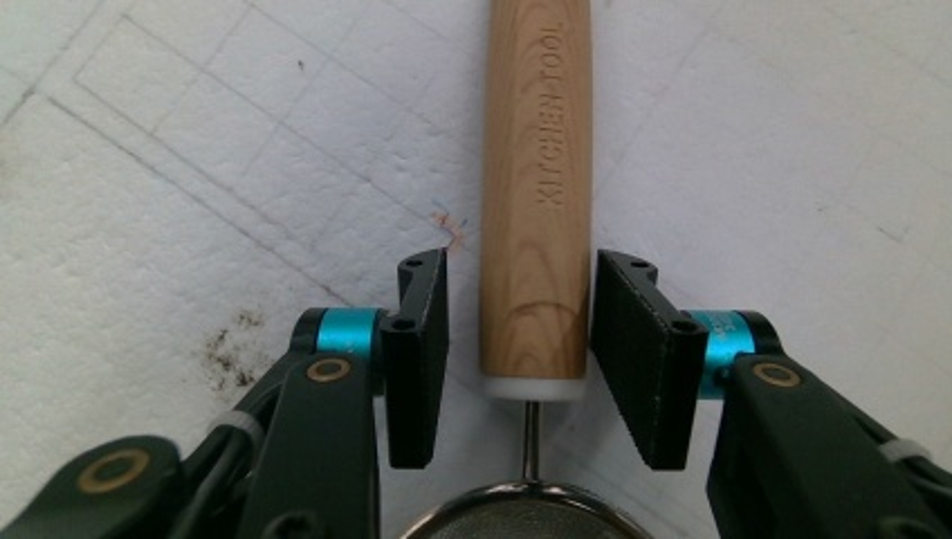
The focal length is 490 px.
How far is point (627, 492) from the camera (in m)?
0.11
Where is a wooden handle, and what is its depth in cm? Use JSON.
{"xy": [537, 167], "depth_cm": 8.9}
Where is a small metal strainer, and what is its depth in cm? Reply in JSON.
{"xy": [531, 508], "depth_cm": 9.0}
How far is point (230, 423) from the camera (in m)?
0.06
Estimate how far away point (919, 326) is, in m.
0.11
